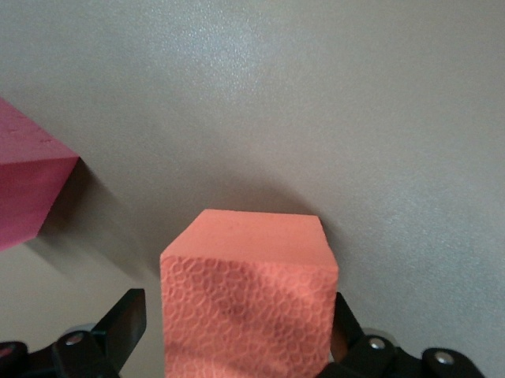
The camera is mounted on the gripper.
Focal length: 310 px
* **the red cube at (28, 186) alignment move from the gripper's centerline:** left: 9.8 cm, up: 6.7 cm
* **the orange cube at (248, 295) alignment move from the gripper's centerline:** right: 0.8 cm, up: 3.2 cm
* **lens-to-red cube at (28, 186) distance:** 14.5 cm
